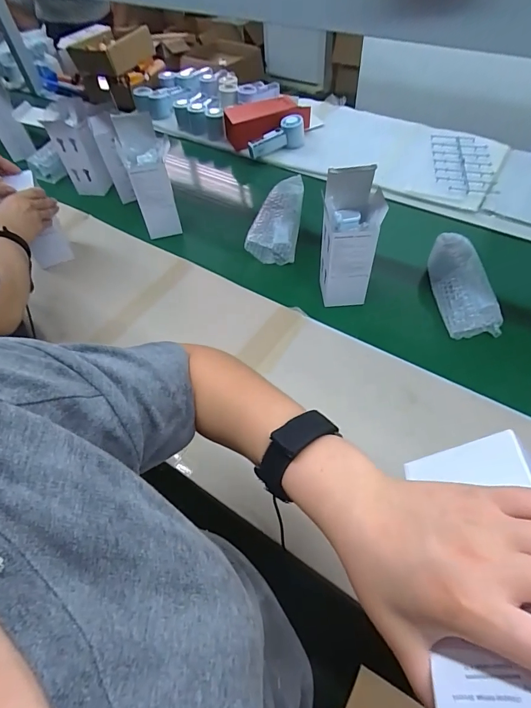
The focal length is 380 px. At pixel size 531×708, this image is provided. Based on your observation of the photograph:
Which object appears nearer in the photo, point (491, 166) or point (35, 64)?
point (491, 166)

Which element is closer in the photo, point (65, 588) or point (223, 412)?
point (65, 588)

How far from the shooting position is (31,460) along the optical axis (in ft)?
0.547

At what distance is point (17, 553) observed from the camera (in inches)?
6.00

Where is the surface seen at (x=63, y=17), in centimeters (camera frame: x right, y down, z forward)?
(-87.4, -145.9, 165.4)

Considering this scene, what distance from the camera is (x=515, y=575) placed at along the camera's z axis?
0.156 m

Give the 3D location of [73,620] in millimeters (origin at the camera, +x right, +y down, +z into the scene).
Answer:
(-76, 105, 151)

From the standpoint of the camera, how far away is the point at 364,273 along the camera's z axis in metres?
0.646

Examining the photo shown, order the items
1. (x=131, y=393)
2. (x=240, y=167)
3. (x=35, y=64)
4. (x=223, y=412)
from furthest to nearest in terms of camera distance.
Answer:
(x=35, y=64) > (x=240, y=167) > (x=223, y=412) > (x=131, y=393)

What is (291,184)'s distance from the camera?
832mm

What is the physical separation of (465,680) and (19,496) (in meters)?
0.206

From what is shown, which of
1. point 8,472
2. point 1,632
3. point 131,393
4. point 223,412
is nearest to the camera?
point 1,632

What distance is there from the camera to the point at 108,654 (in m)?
0.152

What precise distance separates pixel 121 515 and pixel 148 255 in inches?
29.02

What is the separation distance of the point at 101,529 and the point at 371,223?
53.1 centimetres

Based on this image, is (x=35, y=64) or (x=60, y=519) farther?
(x=35, y=64)

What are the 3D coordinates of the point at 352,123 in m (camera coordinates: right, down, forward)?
(0.243, -0.642, 1.065)

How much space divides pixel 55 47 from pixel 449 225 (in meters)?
1.489

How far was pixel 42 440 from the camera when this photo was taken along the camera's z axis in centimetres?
17.4

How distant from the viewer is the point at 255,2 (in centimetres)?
44.7

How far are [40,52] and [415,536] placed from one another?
194.5 centimetres

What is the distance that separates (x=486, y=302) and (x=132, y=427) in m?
0.604

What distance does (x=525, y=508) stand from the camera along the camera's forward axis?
17.5 cm
